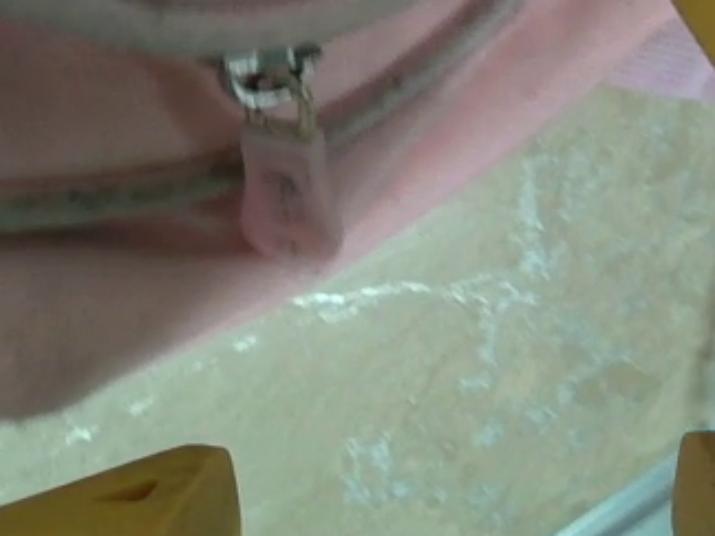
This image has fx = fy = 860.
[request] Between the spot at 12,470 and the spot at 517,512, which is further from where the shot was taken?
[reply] spot at 517,512
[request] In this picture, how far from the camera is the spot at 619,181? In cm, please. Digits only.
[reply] 22.7
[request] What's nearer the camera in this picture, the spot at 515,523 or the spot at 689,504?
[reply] spot at 689,504
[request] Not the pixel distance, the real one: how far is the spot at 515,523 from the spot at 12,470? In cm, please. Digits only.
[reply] 13.5
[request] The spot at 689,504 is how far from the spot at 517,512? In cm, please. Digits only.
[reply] 16.3
